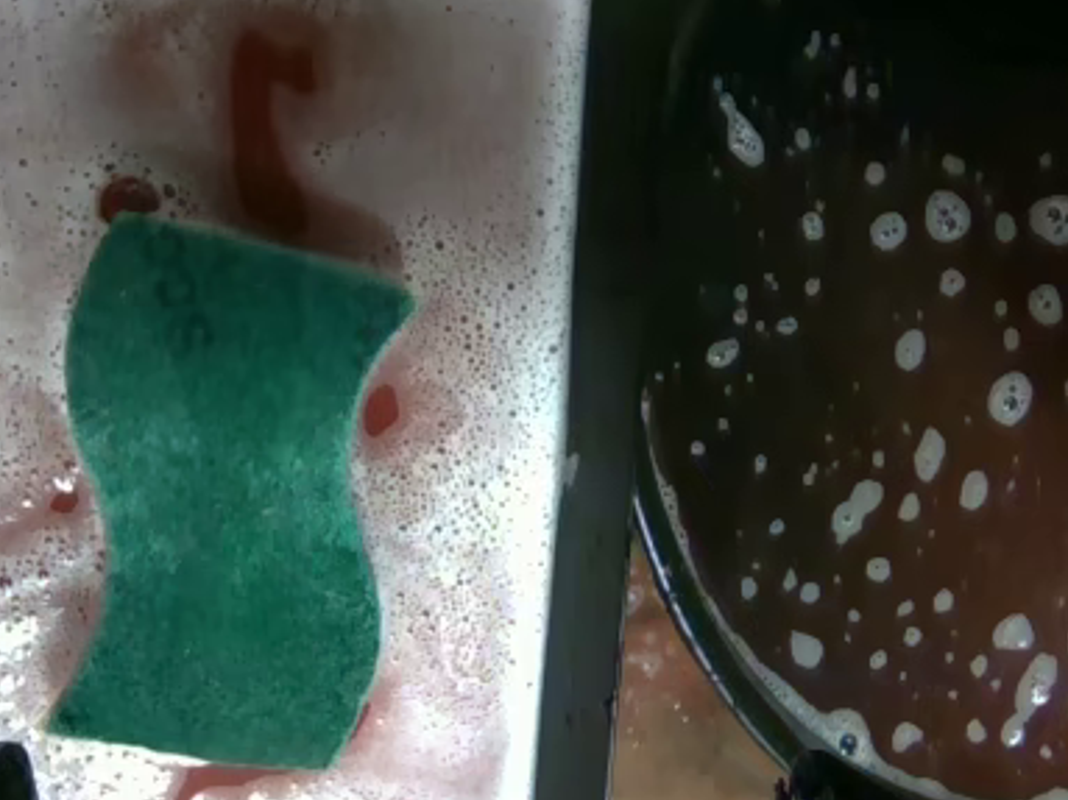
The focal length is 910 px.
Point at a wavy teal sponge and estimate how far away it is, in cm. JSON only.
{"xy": [230, 333], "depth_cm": 19.3}
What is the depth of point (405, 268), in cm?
22.0
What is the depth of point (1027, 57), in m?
0.250
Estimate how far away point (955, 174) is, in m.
0.250
